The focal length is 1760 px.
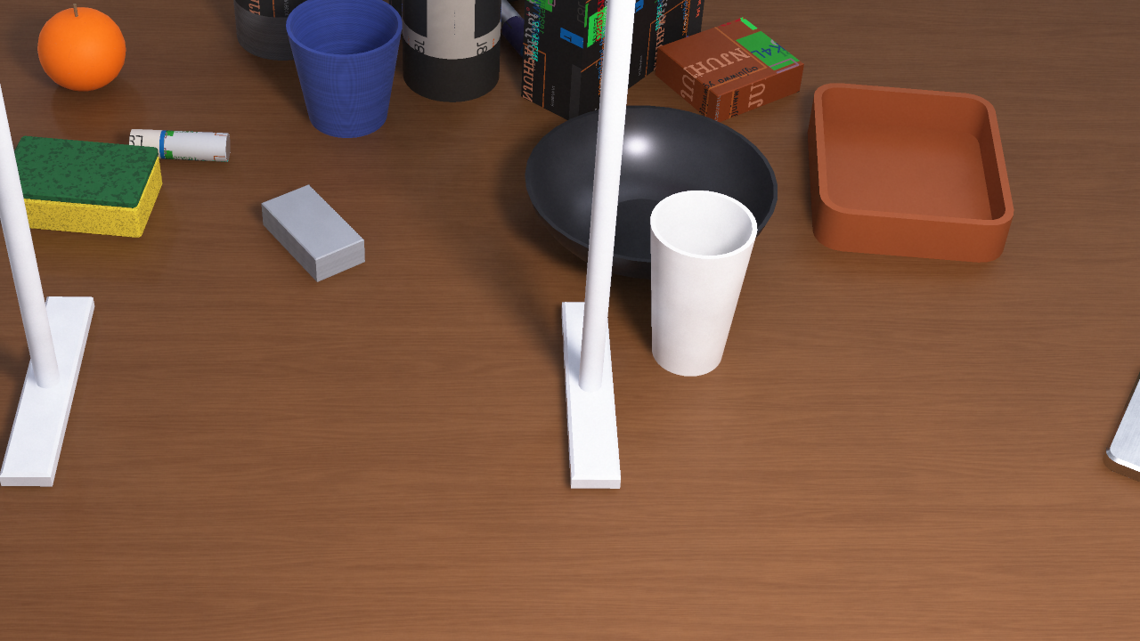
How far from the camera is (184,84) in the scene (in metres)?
1.364

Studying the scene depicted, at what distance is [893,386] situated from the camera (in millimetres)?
1156

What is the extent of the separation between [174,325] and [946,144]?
0.596 m

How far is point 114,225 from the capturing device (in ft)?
3.999

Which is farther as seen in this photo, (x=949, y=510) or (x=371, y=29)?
(x=371, y=29)

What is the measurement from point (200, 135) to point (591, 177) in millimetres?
286

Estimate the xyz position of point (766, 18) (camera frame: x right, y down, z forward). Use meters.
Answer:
(0.164, -0.252, 1.473)

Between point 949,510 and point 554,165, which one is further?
point 554,165

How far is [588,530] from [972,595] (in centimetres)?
22.8

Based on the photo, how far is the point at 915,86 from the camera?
1.411 metres

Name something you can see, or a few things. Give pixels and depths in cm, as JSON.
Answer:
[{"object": "sponge", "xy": [87, 185], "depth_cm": 121.4}, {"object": "battery", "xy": [184, 144], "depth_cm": 127.9}]

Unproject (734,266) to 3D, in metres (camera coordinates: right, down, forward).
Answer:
(0.101, -0.033, 1.085)

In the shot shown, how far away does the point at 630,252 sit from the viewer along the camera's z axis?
1236 mm

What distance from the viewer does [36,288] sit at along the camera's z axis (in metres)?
1.048

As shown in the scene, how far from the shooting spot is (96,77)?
1324 millimetres

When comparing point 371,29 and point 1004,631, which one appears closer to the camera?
point 1004,631

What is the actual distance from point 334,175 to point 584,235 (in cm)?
19.3

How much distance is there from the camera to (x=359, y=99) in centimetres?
129.5
